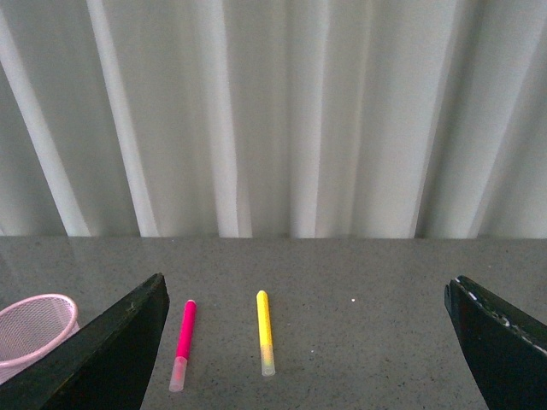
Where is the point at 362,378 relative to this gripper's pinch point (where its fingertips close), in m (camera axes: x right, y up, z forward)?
(0.095, -0.174, 0.290)

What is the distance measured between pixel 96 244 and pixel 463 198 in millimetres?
687

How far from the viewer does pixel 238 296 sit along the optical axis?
0.512 m

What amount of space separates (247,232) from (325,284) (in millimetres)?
197

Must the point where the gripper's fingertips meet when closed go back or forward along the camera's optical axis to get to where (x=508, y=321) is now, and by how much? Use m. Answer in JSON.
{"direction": "back", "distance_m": 0.025}

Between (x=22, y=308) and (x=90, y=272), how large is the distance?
0.189 m

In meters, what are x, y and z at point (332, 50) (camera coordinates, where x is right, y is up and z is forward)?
(0.084, 0.230, 0.492)

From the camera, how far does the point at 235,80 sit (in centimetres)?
50.9

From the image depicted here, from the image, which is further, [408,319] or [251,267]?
[251,267]

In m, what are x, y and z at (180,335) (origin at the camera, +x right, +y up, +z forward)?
(-0.121, -0.163, 0.439)

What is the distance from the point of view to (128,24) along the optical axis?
47.1cm

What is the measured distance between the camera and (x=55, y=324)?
389 mm

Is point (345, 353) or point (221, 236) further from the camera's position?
point (221, 236)

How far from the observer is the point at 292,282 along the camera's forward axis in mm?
540

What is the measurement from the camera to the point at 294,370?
40.1 cm

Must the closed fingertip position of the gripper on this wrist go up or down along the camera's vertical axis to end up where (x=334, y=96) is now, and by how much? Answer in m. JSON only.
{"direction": "up", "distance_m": 0.199}

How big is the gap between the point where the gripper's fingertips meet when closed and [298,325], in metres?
0.387

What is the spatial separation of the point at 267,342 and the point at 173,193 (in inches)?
13.39

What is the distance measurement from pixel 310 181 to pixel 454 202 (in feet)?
0.901

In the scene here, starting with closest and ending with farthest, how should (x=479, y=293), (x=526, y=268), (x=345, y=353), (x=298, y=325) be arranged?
(x=479, y=293), (x=345, y=353), (x=298, y=325), (x=526, y=268)

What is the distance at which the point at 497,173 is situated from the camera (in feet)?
1.938

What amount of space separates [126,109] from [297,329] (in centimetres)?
41.4

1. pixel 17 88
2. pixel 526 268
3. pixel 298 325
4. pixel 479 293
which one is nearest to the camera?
pixel 479 293

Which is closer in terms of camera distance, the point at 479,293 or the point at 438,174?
the point at 479,293

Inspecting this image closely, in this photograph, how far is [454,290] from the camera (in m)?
0.096

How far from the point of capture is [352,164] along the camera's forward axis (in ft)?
2.001

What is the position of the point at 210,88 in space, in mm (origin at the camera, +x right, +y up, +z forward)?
(-98, 187, 524)
